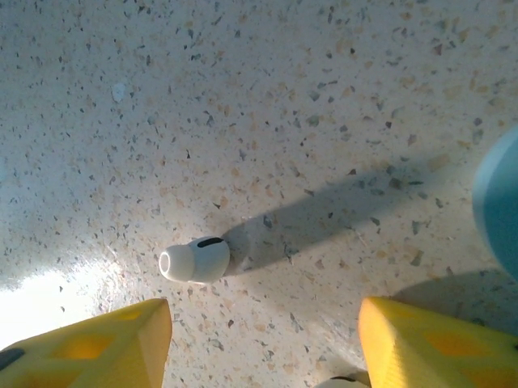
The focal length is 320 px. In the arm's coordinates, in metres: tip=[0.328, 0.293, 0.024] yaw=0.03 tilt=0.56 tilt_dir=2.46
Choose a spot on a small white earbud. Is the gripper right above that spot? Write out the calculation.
Small white earbud: pixel (198, 262)
Where the gripper would land: (282, 297)
Gap right in the picture ≈ -0.023 m
Gap up in the picture ≈ 0.014 m
Picture right, in the arm's axes = (cos(yaw), sin(yaw)) = (cos(0.03), sin(0.03)) = (1.000, 0.030)
Picture up, in the arm's axes = (-sin(yaw), cos(yaw)) = (-0.030, 1.000)
Move = gap right * picture right + gap up * picture up = -0.023 * (1.000, 0.030) + 0.014 * (-0.030, 1.000) = (-0.023, 0.013) m
New position = tip + move = (0.328, 0.293) + (-0.023, 0.013) = (0.305, 0.306) m
Length of the move = sqrt((-0.023)^2 + 0.013^2) = 0.026 m
Lined up (within 0.02 m)? 0.026 >= 0.02, so no
